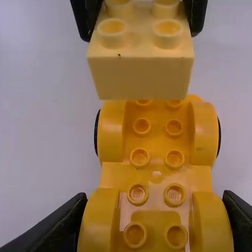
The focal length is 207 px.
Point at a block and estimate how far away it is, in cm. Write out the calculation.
Pixel: (139, 76)
Opposite edges: (88, 49), (193, 49)
Size in pixels = 193 - 88 = 105 px
Real size ≈ 3.2 cm
Depth = focal length * real size / size in pixels = 207 * 3.2 / 105 = 6.3 cm
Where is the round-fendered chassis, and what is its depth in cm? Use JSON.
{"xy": [110, 177], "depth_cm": 9.2}
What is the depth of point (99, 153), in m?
0.09
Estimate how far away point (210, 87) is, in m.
0.15
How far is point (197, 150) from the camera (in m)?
0.09
